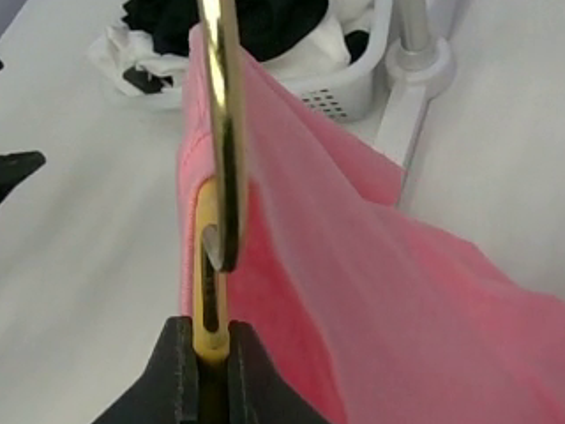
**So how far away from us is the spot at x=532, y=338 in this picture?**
0.466 m.

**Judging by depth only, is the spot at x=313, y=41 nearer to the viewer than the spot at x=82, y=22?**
Yes.

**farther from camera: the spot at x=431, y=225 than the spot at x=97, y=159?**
No.

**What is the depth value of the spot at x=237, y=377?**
0.103 m.

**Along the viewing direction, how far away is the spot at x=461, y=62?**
0.634 m.

